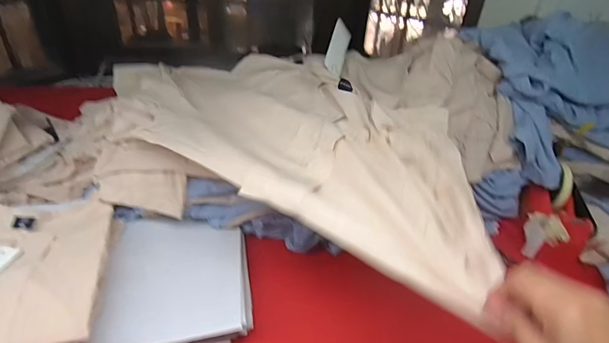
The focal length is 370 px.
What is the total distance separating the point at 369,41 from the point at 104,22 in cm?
97.1

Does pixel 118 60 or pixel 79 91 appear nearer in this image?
pixel 79 91

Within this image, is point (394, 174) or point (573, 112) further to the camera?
point (573, 112)

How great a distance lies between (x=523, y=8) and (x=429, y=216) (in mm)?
838

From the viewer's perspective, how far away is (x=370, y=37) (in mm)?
1520

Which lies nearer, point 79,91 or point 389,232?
point 389,232

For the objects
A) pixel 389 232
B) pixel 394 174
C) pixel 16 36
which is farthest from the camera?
pixel 16 36

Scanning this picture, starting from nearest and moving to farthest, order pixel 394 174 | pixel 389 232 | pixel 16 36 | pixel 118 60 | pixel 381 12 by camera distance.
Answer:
pixel 389 232 < pixel 394 174 < pixel 118 60 < pixel 381 12 < pixel 16 36

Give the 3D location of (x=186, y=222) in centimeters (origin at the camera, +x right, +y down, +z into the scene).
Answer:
(-19.7, 8.5, 62.8)

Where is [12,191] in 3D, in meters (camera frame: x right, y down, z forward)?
(-0.519, 0.035, 0.671)

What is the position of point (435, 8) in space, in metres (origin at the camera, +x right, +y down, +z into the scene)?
(0.482, -0.598, 1.361)

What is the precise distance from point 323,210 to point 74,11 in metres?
1.240

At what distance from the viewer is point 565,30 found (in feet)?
2.465

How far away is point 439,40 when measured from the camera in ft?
2.151

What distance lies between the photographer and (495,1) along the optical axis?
0.987m

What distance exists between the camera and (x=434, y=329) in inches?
19.18

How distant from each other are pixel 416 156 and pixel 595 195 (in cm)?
47.5

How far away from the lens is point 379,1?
1.467 m

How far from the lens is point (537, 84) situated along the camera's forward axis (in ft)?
2.212

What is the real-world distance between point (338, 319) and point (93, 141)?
0.497m

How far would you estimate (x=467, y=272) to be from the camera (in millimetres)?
347

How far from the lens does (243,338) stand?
51.1 cm

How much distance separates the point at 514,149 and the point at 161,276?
2.045ft
